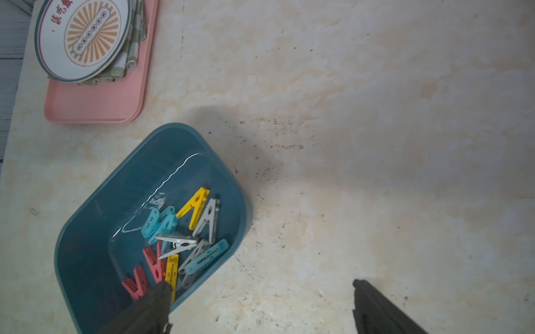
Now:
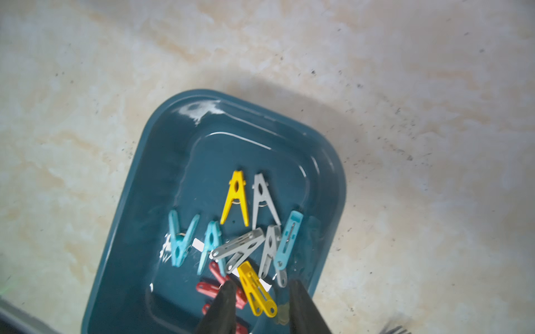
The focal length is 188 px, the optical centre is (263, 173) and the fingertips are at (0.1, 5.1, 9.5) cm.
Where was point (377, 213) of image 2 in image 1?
[298, 201]
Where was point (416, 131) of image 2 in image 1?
[295, 126]
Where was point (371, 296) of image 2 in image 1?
[331, 274]
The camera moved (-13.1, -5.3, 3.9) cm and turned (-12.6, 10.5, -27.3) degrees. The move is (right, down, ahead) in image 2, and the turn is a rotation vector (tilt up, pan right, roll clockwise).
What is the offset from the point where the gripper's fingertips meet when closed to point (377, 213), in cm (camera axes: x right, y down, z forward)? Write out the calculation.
Same point in image 1: (298, 201)
Lens distortion: small
Without the rotation = (298, 201) rotated by (12.6, -10.5, 27.3) degrees = (257, 165)
Disparity in x = 257 - 377 = -120 px
Pixels from centre = 257 - 263 = -6 px
Depth = (focal length × move right - pixels from centre × move ahead) / disparity = (188 × (-13.1) - (-6) × 3.9) / (-120) = (-2462.8 - (-23.4)) / (-120) = -2439.4 / (-120) = 20.3 cm
Right of the camera ≈ 12.3 cm
Down from the camera ≈ 4.1 cm
Offset = (right, down, depth) - fingertips = (12.3, 4.1, 20.3) - (0.1, 5.1, 9.5) = (12.2, -1.0, 10.8) cm
Between the fingers? no
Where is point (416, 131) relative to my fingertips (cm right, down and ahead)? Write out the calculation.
Same point in image 1: (295, 126)
Lens distortion: small
Without the rotation = (295, 126) rotated by (12.6, -10.5, 27.3) degrees = (291, 96)
Disparity in x = 291 - 416 = -125 px
Pixels from centre = 291 - 263 = 28 px
Depth = (focal length × move right - pixels from centre × move ahead) / disparity = (188 × (-13.1) - 28 × 3.9) / (-125) = (-2462.8 - 109.2) / (-125) = -2572 / (-125) = 20.6 cm
Right of the camera ≈ 16.8 cm
Down from the camera ≈ -4.4 cm
Offset = (right, down, depth) - fingertips = (16.8, -4.4, 20.6) - (0.1, 5.1, 9.5) = (16.7, -9.5, 11.1) cm
Between the fingers? no
